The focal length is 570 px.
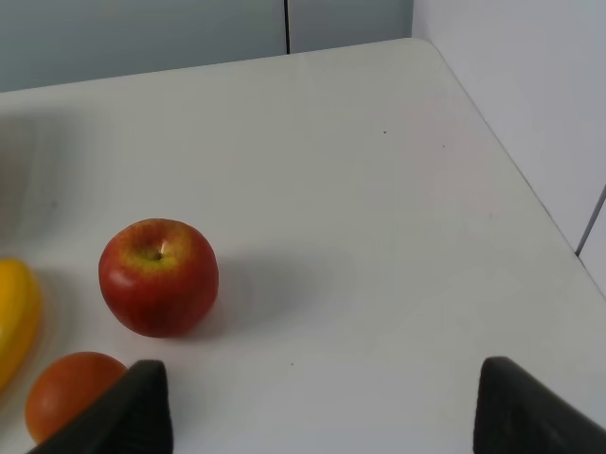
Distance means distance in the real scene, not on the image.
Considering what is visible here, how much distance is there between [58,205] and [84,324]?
133mm

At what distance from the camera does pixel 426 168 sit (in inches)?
20.86

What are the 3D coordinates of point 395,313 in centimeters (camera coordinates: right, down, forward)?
(7.0, 6.2, 42.8)

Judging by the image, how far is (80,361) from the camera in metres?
0.355

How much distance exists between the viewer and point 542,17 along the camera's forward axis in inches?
17.69

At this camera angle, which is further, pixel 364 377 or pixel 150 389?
pixel 364 377

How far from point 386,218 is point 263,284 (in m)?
0.124

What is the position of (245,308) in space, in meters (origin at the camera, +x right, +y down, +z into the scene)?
(-0.042, 0.059, 0.432)

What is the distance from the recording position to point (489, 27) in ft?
1.763

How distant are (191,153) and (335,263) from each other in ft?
0.620

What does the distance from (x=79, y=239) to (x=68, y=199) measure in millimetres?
52

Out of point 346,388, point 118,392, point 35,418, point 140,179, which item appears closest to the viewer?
point 118,392

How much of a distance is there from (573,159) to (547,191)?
5.0 cm

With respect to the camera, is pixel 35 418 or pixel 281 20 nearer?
pixel 35 418

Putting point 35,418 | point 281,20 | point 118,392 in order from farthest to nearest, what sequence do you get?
point 281,20, point 35,418, point 118,392

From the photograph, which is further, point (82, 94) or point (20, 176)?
point (82, 94)

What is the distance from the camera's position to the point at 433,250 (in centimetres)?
46.7

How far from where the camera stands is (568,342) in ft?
1.341

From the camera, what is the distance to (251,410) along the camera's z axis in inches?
14.96

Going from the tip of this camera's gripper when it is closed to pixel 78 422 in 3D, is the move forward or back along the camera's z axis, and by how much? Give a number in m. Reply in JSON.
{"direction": "back", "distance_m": 0.028}

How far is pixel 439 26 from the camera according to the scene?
25.59 inches

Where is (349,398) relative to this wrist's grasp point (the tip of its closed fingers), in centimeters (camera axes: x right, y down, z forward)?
(2.8, 8.2, 26.5)

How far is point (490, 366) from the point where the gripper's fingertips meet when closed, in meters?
0.033

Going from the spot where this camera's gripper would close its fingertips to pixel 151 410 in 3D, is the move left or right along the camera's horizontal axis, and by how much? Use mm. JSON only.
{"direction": "left", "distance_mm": 32}

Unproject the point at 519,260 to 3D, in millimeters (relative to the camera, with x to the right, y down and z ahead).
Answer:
(174, 24, 458)

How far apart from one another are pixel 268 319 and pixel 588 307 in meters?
0.238

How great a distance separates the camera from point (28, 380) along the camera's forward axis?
0.398 metres
